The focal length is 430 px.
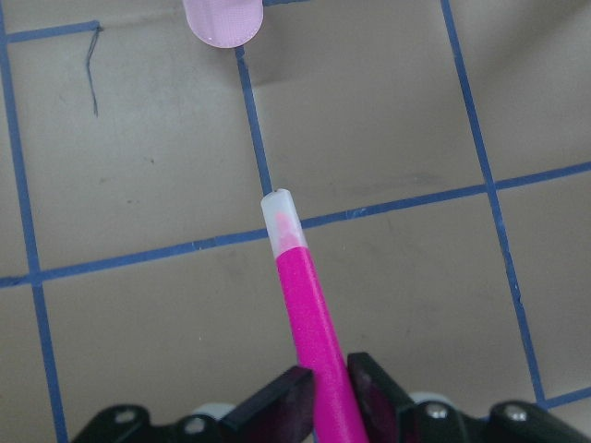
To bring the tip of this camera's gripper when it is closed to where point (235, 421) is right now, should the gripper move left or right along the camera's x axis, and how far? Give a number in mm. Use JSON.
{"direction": "left", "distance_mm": 28}

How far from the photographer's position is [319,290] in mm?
176

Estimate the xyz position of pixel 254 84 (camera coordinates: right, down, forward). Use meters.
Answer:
(-0.046, -0.146, 0.457)

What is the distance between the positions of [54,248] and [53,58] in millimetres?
196

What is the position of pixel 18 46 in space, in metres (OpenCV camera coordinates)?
(-0.288, -0.180, 0.439)

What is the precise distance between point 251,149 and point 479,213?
0.26 meters

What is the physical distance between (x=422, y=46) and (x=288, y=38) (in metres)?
0.15

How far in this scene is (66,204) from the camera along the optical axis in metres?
0.43

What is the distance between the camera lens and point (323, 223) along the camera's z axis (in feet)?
1.47

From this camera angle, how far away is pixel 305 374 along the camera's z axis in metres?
0.14

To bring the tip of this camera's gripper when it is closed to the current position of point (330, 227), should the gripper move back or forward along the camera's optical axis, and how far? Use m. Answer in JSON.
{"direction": "forward", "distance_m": 0.289}

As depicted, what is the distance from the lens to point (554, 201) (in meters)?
0.47

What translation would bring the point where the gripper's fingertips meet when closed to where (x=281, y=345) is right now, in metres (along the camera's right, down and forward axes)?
(-0.028, 0.068, 0.274)

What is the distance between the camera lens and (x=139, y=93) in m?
0.45

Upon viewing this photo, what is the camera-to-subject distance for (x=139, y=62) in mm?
448

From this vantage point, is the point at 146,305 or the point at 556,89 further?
the point at 556,89

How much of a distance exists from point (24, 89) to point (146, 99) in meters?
0.12

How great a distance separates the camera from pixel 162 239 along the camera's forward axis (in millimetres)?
433

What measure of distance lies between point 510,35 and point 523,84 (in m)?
0.06

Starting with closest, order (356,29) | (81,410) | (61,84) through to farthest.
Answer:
(81,410)
(61,84)
(356,29)

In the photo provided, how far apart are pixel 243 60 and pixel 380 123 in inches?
6.38

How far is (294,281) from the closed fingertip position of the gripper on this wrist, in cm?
3.9

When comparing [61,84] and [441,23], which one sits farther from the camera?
[441,23]

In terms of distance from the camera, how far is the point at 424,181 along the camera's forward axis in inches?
18.23

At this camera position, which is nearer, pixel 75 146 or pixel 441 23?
pixel 75 146

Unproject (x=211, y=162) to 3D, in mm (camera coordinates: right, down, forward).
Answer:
(-89, -61, 445)

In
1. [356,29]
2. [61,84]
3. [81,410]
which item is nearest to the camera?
[81,410]
